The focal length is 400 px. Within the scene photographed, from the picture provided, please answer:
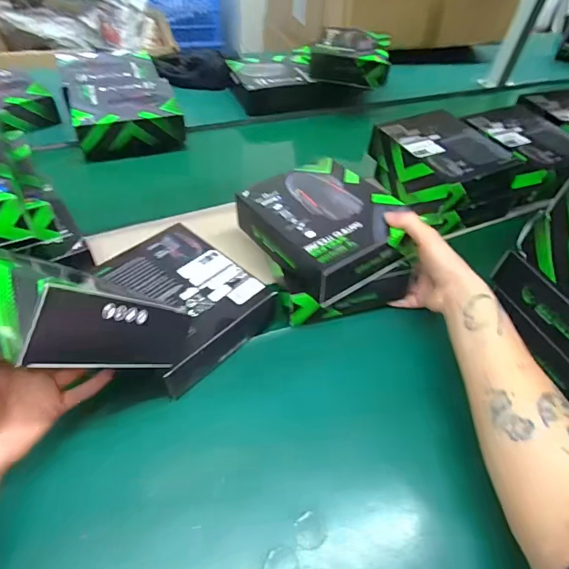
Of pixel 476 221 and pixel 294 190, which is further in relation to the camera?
pixel 476 221

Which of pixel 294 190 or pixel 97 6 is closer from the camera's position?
pixel 294 190

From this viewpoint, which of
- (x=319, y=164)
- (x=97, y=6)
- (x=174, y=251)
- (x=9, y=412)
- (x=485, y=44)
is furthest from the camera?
(x=97, y=6)

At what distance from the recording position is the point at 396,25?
1.021m

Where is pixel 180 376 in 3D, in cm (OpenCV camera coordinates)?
(-10.7, 9.4, 41.5)

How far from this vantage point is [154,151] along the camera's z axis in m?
0.746

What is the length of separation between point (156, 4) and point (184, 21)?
11.2cm

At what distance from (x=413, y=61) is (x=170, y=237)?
93.1cm

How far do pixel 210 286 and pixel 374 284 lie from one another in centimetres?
19.7

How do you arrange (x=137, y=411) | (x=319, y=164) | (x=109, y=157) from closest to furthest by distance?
(x=137, y=411), (x=319, y=164), (x=109, y=157)

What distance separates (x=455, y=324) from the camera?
0.430 meters

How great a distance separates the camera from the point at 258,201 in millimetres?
497

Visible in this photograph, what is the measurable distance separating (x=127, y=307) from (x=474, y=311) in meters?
0.333

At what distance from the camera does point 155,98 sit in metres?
0.732

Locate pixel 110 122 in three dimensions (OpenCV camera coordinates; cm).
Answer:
(-29.5, -27.5, 68.6)

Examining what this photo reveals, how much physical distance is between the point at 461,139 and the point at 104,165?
61.0 centimetres

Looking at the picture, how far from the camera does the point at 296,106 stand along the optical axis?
1.016 meters

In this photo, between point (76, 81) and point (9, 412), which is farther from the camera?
point (76, 81)

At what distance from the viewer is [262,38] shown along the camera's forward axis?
5.324 feet

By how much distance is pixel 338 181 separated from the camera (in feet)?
1.741

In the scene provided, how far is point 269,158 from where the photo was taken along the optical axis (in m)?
0.957

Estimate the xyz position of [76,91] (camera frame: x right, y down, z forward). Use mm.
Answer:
(-383, -355, 747)

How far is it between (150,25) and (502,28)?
3.561 ft
